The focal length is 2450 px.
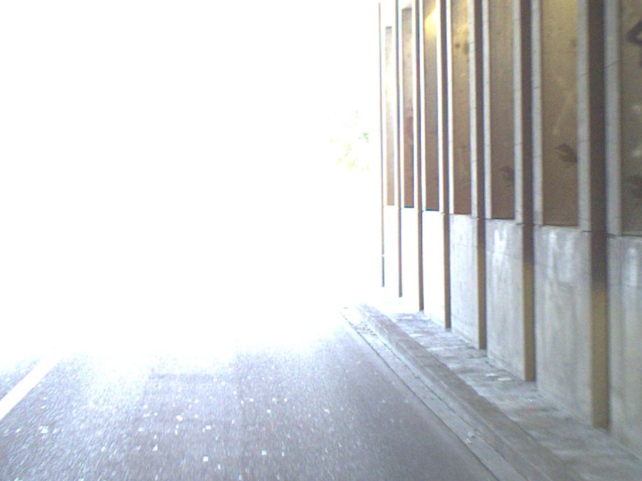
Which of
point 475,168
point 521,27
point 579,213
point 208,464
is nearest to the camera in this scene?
point 208,464

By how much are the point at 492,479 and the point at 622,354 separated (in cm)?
165

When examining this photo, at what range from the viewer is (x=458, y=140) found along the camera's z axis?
25.5 metres

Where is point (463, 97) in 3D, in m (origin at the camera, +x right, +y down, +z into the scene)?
(1.36, -1.36, 23.42)

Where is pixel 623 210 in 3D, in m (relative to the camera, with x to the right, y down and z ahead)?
(1.72, -0.17, 13.97)

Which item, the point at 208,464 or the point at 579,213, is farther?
the point at 579,213

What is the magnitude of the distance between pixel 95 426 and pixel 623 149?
3780mm

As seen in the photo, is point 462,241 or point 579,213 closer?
point 579,213

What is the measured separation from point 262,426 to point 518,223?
4398 millimetres

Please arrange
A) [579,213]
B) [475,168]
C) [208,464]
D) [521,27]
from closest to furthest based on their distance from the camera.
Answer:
[208,464] < [579,213] < [521,27] < [475,168]

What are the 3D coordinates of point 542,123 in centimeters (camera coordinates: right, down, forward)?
(155, -82, 1722)

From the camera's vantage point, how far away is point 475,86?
2232 centimetres

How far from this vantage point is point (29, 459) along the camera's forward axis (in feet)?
43.8

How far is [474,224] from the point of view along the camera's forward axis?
2232 cm

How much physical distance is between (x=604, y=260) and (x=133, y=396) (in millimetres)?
4738

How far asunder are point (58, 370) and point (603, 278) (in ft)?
22.7

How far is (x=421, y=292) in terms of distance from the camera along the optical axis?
29.7m

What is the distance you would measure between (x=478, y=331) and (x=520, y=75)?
3.58 metres

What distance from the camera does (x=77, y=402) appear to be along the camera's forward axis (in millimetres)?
17044

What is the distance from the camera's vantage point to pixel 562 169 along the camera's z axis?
1612 centimetres

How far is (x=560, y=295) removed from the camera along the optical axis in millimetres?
16261

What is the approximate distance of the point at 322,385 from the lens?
61.7 feet
